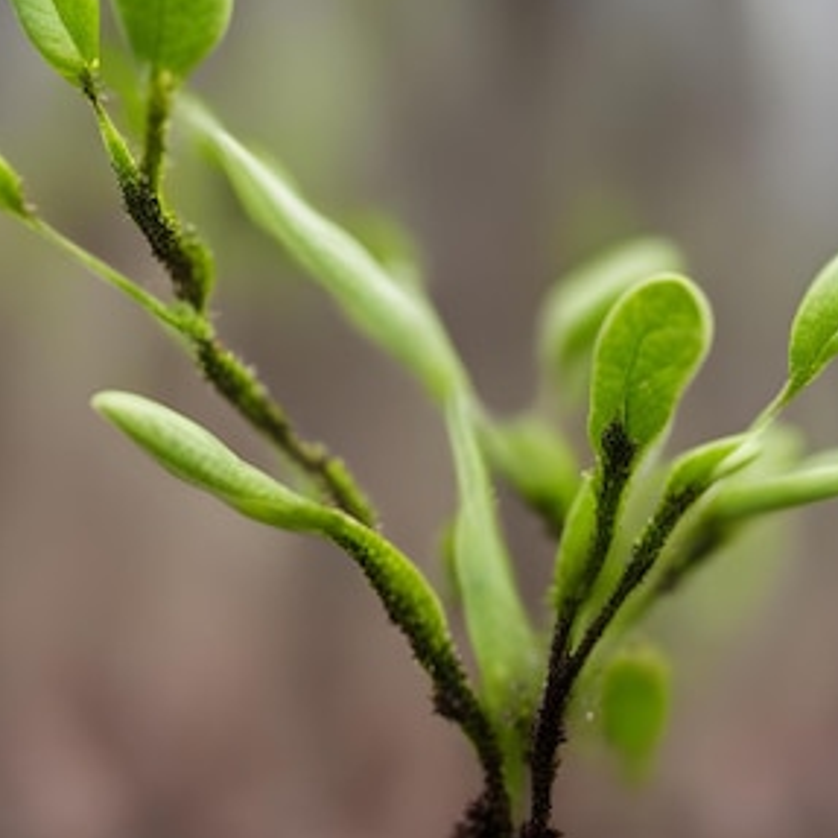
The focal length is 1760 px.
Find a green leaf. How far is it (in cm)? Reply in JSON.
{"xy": [489, 576], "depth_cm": 13.0}
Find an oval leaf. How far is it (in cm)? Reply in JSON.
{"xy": [337, 264], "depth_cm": 13.5}
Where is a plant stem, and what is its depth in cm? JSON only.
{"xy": [197, 296], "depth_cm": 12.2}
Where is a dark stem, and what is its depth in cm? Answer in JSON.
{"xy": [448, 705], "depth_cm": 11.9}
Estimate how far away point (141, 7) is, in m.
0.12
